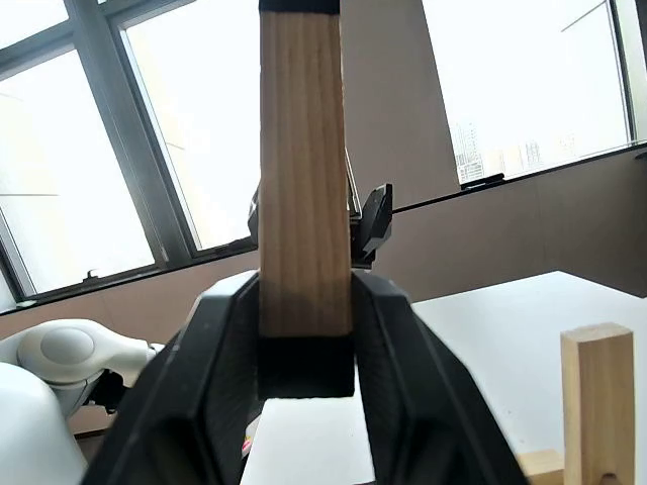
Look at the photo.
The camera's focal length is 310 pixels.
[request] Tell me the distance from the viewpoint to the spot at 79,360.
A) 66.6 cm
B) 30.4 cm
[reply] B
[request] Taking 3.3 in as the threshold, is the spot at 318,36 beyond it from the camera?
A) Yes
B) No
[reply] A
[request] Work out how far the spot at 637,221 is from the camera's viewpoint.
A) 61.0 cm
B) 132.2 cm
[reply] B
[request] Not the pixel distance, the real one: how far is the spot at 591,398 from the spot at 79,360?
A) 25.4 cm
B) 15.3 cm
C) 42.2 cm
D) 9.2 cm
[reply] C
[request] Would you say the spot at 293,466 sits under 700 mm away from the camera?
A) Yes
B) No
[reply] A
